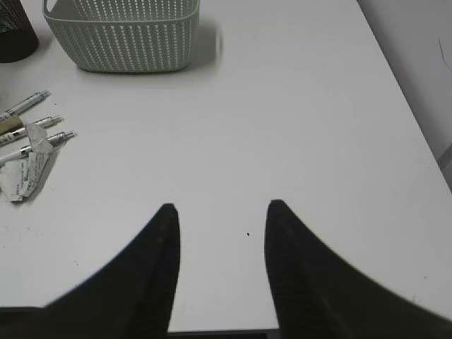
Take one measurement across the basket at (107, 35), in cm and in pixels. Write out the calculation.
Actual size ≈ 18.5 cm
Opposite edges: (56, 36), (195, 36)
Size in the image = 195 - 56 = 139 px
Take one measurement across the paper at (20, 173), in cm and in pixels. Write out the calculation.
Actual size ≈ 9.3 cm
Opposite edges: (7, 197), (45, 132)
Size in the image = √((45 - 7)² + (197 - 132)²) = 75 px
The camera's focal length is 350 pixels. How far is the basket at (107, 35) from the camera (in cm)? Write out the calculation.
Distance from the camera = focal length · actual size / size in the image = 350 · 18.5 / 139 = 46.6 cm
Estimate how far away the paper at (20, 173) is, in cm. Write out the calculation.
Distance from the camera = focal length · actual size / size in the image = 350 · 9.3 / 75 = 43.4 cm
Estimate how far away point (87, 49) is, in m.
0.475
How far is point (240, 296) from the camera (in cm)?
32.3
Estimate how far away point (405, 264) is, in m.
0.342
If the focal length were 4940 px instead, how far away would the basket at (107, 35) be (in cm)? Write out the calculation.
Distance from the camera = focal length · actual size / size in the image = 4940 · 18.5 / 139 = 657.5 cm
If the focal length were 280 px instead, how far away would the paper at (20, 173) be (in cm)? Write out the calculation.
Distance from the camera = focal length · actual size / size in the image = 280 · 9.3 / 75 = 34.7 cm
